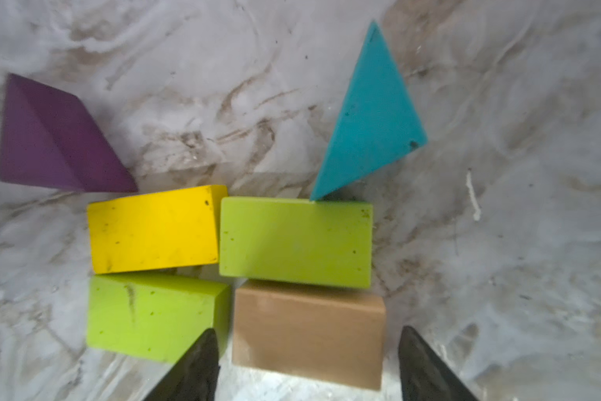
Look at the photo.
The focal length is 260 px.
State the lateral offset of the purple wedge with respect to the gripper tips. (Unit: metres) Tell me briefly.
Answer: Approximately 0.102 metres to the left.
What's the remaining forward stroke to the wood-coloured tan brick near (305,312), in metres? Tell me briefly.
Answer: The wood-coloured tan brick is 0.005 metres ahead.
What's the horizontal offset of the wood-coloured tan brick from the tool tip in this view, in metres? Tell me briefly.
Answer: It's 0.002 metres to the left.
